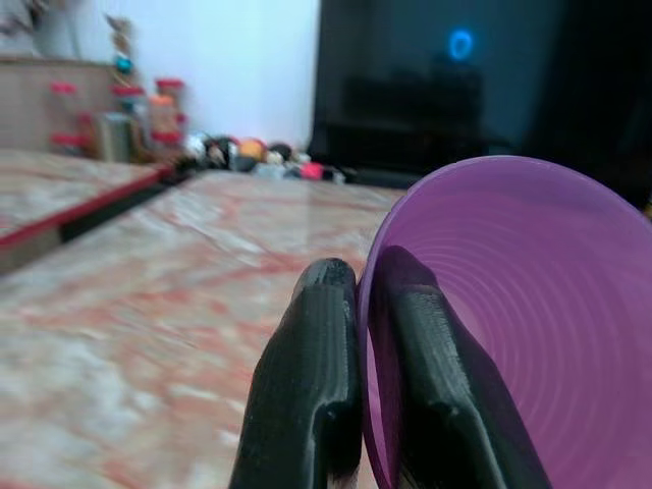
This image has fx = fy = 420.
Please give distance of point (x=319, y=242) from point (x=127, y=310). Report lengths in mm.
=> 281 millimetres
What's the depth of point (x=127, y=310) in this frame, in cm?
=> 43.2 centimetres
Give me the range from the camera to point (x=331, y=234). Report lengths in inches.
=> 25.9 inches
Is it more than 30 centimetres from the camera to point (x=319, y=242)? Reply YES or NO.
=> YES
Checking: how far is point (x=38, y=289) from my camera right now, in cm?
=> 45.9 centimetres
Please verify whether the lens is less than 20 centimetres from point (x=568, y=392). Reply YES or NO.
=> YES
